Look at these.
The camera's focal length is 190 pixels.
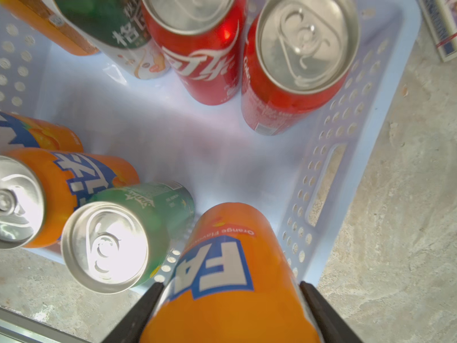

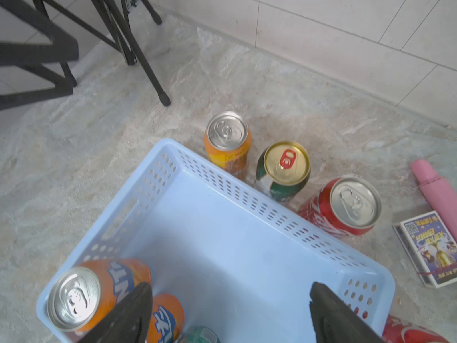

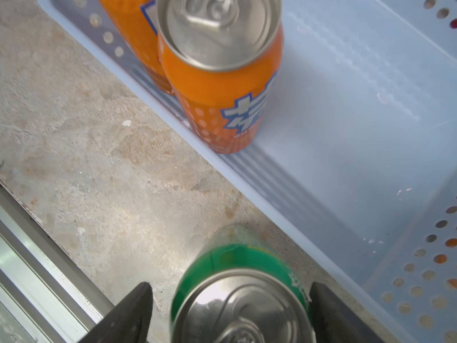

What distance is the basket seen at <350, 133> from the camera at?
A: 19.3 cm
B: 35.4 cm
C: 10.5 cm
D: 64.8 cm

A

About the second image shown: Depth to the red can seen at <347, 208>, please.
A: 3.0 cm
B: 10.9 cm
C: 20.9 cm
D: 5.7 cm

C

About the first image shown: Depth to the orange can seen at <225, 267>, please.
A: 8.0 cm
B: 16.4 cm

A

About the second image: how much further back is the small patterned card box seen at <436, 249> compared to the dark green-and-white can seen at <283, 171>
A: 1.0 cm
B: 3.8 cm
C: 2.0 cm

B

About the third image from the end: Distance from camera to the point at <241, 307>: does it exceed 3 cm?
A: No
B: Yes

B

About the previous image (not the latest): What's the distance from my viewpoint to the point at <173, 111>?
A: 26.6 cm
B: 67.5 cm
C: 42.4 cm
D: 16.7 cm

C

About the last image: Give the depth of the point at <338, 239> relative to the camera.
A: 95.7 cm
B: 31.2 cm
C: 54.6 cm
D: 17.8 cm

D

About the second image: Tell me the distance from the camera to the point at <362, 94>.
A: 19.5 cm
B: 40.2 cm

B

